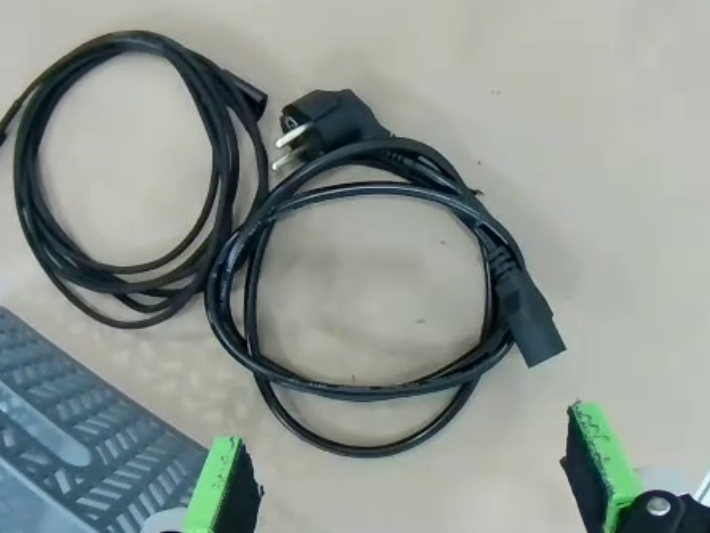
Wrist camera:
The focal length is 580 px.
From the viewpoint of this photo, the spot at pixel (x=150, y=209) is 313 millimeters away.
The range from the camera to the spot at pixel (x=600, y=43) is 277 millimeters.
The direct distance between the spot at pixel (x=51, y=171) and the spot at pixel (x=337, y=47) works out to 188 millimeters.
